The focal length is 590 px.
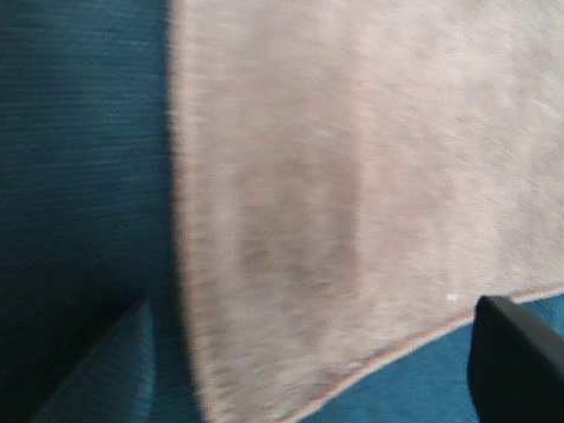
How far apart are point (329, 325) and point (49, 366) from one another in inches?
3.14

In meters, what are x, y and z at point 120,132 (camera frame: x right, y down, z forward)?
(-0.030, -0.015, 0.111)

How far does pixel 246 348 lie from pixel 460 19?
0.366ft

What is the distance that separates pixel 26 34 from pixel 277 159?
2.28 inches

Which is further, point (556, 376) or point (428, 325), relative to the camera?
point (428, 325)

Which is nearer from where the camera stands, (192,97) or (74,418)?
(74,418)

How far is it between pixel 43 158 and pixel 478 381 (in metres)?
0.091

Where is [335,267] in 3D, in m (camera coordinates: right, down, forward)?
(0.014, 0.014, 0.153)

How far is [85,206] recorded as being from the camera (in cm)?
11.0

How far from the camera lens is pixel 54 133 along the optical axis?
0.104 metres

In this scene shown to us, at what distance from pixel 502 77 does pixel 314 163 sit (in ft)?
0.278

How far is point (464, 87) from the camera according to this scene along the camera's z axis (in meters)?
0.176

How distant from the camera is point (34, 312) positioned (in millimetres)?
107

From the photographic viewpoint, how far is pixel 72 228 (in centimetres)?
10.9

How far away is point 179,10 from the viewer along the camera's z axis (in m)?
0.114

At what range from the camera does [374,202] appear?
15.9 centimetres

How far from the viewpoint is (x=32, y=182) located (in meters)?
0.103

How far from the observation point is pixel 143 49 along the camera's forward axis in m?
0.111

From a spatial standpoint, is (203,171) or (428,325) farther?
(428,325)

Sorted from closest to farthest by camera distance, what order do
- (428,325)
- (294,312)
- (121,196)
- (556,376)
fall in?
(556,376) → (121,196) → (294,312) → (428,325)

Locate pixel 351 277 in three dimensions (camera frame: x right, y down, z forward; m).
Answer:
(0.019, 0.018, 0.158)

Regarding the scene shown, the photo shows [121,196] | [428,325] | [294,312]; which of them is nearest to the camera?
[121,196]
